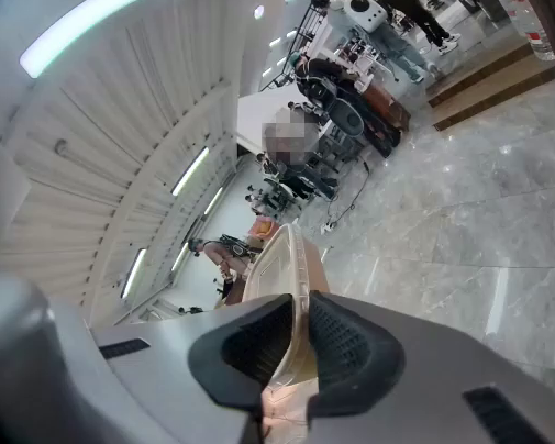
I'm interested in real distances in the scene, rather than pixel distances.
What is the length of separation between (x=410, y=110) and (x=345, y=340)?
3.226m

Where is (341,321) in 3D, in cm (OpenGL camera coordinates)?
(3.0, -4.9, -7.2)

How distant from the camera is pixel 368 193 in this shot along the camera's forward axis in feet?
7.038

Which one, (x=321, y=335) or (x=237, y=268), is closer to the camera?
(x=321, y=335)

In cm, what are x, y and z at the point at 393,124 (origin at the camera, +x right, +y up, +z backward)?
(165.5, 141.5, -183.5)

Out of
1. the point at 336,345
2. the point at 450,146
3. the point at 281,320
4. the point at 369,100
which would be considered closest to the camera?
the point at 336,345

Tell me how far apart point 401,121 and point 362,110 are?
0.680 m

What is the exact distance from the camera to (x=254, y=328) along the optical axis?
0.074 m

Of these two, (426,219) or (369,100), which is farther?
(369,100)

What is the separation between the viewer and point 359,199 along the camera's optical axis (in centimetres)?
229.8

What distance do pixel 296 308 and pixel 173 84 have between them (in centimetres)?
324.3

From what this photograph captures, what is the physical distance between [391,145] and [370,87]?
913mm

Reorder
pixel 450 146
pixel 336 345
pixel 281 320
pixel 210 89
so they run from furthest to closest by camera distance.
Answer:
pixel 210 89, pixel 450 146, pixel 281 320, pixel 336 345

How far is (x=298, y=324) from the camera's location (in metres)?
0.102

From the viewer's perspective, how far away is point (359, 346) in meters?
0.056

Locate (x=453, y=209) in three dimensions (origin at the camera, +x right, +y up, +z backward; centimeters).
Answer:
(137.0, 8.3, -89.0)

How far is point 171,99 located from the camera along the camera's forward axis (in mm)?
2122

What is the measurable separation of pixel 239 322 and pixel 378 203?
2.227m

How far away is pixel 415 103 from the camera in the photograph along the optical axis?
1.671m

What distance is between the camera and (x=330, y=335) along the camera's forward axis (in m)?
0.079

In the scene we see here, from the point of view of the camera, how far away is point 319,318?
9.1 cm

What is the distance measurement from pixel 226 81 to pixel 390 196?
13.132 ft

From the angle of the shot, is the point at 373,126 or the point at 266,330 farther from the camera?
the point at 373,126
